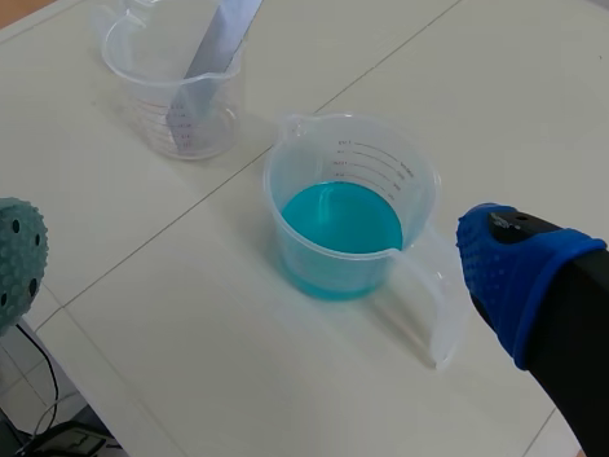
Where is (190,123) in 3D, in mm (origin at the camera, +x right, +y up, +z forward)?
(-76, 70, 334)

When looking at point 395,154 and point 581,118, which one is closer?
point 395,154

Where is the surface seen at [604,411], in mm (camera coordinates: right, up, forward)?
(46, -28, 78)

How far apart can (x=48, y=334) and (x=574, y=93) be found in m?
0.44

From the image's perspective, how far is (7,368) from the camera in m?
1.19

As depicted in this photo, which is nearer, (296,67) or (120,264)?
(120,264)

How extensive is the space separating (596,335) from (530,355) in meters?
0.02

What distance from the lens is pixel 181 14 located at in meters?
0.35

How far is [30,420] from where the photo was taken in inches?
44.36

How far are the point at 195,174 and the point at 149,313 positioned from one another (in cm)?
10.9

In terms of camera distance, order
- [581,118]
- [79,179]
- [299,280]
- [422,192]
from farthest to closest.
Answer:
1. [581,118]
2. [79,179]
3. [299,280]
4. [422,192]

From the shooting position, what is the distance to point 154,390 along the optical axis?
29.3 centimetres

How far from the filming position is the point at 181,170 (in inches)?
14.64

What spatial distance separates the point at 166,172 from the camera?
37.0cm

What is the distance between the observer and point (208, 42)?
346 mm

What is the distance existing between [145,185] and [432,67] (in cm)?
25.9

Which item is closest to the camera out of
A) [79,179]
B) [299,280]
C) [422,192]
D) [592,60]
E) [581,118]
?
[422,192]

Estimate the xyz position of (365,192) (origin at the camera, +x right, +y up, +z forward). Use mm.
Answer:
(38, 23, 323)

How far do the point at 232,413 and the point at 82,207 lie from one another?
0.18 m

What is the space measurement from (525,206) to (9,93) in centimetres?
41.3

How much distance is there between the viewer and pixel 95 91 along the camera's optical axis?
0.41 m

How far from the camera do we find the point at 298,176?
31.0cm

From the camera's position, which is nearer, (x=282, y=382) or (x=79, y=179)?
(x=282, y=382)
